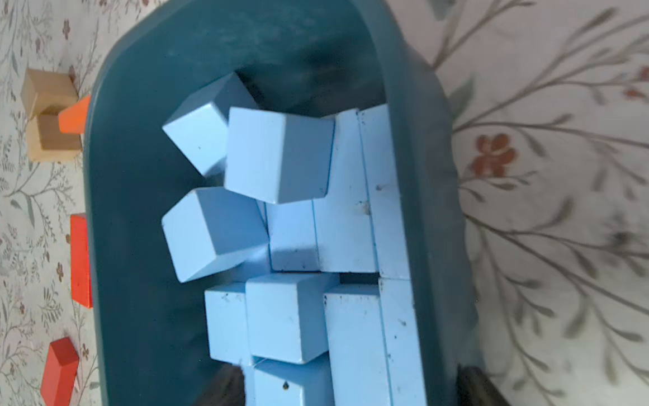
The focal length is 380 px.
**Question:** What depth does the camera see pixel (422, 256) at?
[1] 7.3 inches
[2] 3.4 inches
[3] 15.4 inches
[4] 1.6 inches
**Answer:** [2] 3.4 inches

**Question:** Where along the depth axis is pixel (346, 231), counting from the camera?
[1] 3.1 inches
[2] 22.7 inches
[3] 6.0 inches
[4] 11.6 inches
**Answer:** [3] 6.0 inches

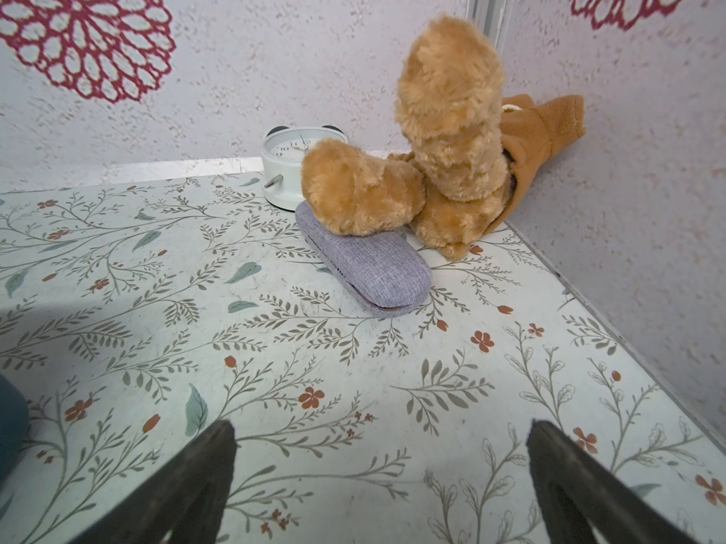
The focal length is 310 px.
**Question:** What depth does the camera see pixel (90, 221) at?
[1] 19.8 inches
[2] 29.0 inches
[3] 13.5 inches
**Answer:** [3] 13.5 inches

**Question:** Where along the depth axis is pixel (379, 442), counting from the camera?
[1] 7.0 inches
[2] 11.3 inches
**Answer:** [1] 7.0 inches

